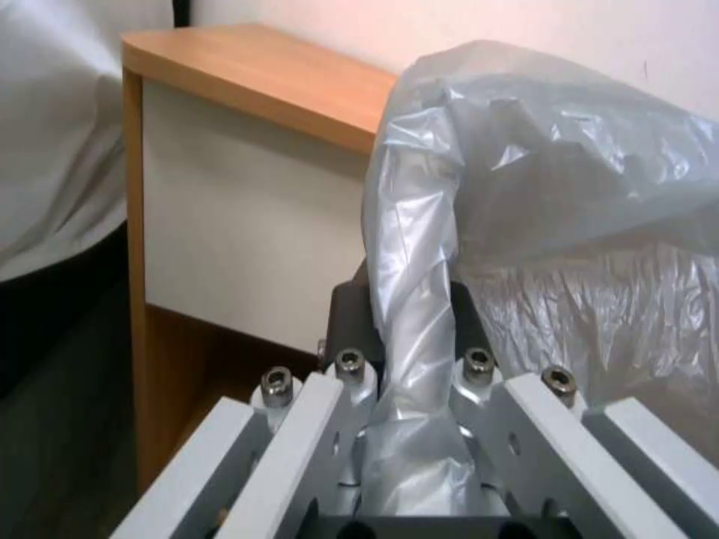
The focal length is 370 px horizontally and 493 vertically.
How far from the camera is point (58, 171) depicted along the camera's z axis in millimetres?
284

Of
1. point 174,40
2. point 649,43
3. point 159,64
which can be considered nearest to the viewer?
point 159,64

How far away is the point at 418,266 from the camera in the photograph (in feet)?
0.366

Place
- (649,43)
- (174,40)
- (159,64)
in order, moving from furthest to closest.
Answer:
(649,43), (174,40), (159,64)

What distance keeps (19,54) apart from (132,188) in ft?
0.284

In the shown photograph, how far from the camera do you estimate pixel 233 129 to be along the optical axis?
255 mm

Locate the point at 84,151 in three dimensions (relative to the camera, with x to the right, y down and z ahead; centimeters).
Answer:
(-23.3, -7.5, 30.7)

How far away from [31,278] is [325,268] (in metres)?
0.242

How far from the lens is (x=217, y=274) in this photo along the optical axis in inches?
11.83

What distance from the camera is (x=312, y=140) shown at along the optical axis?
252 millimetres

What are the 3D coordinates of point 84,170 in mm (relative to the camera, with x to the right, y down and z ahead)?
(-236, -64, 311)

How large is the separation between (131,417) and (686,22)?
0.879 metres

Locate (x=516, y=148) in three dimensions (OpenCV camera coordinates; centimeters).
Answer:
(6.1, -3.6, 14.4)

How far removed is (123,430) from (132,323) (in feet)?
0.860

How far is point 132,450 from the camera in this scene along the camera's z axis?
49.9cm

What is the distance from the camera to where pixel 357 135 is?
235 mm

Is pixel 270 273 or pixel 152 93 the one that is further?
pixel 270 273

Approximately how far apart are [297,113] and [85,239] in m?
0.227

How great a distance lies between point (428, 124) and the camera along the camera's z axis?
12.8 centimetres

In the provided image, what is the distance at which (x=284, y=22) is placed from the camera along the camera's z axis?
20.60 inches

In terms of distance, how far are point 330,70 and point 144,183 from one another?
7.90 inches

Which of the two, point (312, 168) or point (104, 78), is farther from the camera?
point (104, 78)

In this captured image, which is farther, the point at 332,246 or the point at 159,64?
the point at 332,246
